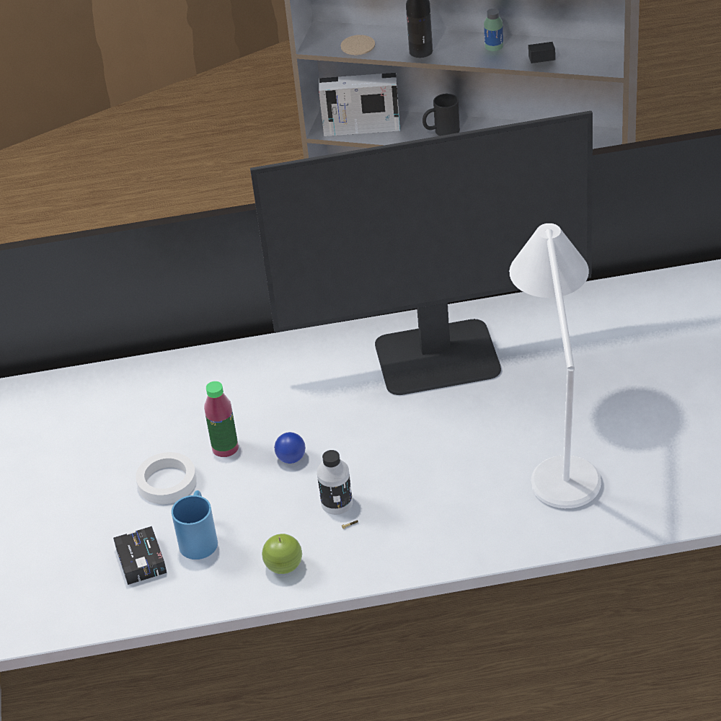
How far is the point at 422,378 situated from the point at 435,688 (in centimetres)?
74.3

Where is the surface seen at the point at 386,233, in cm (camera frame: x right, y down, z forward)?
(4.6, -22.6, 321.4)

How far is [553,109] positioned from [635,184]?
1.284 m

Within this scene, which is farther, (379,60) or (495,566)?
(379,60)

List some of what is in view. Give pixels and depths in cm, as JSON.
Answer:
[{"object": "mug", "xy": [195, 526], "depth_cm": 305.2}, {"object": "ball", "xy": [290, 448], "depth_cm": 322.3}]

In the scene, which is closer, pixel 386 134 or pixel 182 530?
pixel 182 530

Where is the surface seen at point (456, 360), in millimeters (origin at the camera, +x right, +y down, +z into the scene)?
(182, -1, 3416)

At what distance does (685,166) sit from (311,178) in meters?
0.785

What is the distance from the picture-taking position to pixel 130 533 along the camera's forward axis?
312.5 cm

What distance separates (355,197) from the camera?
123.96 inches

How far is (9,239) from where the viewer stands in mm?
5001

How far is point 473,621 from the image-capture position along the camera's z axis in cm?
387.0

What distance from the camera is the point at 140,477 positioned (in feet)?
10.601

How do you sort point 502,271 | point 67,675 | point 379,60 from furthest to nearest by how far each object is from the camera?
point 379,60, point 67,675, point 502,271

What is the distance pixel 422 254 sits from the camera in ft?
10.696

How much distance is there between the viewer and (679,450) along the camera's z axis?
3.207 m

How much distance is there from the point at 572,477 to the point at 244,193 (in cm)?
214.6

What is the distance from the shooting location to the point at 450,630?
385.6cm
